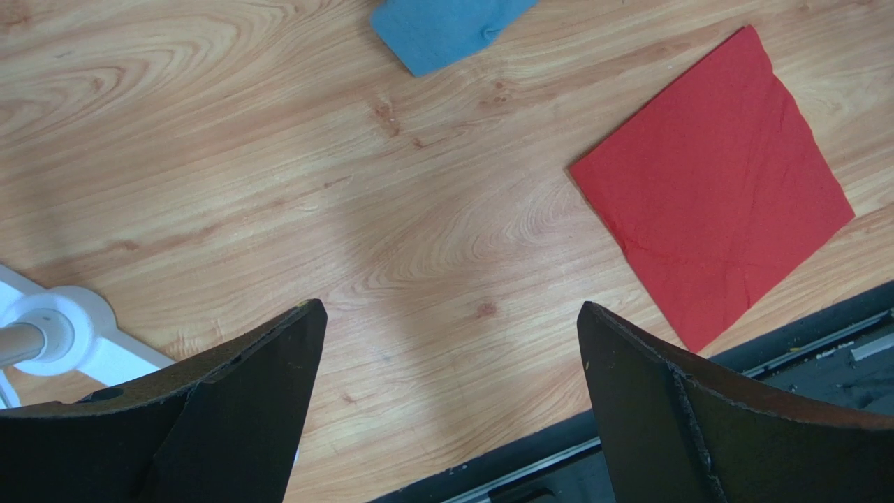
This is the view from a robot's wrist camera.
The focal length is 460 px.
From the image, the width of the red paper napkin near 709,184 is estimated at 20 cm.
